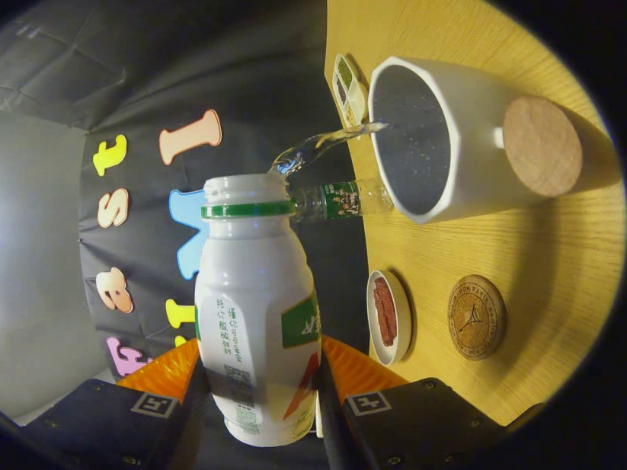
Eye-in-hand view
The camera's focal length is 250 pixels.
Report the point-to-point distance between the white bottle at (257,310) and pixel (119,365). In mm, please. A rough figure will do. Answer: The distance from the white bottle at (257,310) to pixel (119,365) is 1374 mm.
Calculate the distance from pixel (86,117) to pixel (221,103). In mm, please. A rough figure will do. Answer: The segment joining pixel (86,117) and pixel (221,103) has a length of 657 mm.
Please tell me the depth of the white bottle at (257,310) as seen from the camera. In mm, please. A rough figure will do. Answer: The distance between the lens and the white bottle at (257,310) is 80 mm.
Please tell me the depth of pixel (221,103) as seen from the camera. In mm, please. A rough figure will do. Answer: Pixel (221,103) lies at roughly 738 mm from the camera.
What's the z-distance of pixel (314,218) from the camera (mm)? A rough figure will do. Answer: Judging by eye, pixel (314,218) is 419 mm from the camera.
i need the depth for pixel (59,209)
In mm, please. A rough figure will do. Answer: From where the picture was taken, pixel (59,209) is about 726 mm away.
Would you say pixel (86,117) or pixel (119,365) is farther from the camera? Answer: Of pixel (86,117) and pixel (119,365), the camera is farther from pixel (119,365).
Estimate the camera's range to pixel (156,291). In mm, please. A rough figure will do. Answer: Pixel (156,291) lies at roughly 797 mm from the camera.
